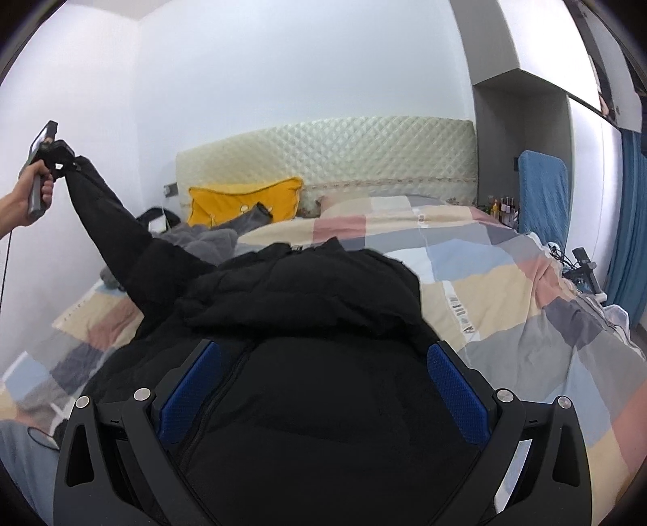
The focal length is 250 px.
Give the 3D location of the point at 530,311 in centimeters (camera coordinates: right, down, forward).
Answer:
(41.0, 8.1, 35.3)

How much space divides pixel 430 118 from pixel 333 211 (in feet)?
2.428

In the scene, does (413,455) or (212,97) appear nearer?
(413,455)

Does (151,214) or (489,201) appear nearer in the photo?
(489,201)

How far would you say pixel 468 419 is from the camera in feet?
0.209

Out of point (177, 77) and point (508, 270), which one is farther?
point (177, 77)

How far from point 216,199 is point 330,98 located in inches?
31.87

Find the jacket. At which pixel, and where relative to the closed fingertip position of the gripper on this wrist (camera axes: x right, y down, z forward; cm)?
(324, 364), offset (0.3, 7.8, 15.5)

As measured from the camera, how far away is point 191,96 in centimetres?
113.0

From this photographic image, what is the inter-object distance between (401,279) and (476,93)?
1325 millimetres

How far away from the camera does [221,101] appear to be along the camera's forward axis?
45.03 inches

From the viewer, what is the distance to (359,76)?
103.3 centimetres

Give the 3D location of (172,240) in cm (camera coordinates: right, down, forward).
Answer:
(-58.9, -11.6, 86.2)

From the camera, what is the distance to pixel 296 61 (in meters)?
1.021

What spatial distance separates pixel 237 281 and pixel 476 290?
496 millimetres

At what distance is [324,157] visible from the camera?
3.833ft

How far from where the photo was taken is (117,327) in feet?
1.530

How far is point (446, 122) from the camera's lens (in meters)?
1.010

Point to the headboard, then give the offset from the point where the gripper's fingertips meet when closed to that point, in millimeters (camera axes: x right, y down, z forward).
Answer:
[324, 150], offset (16, -638, 1026)
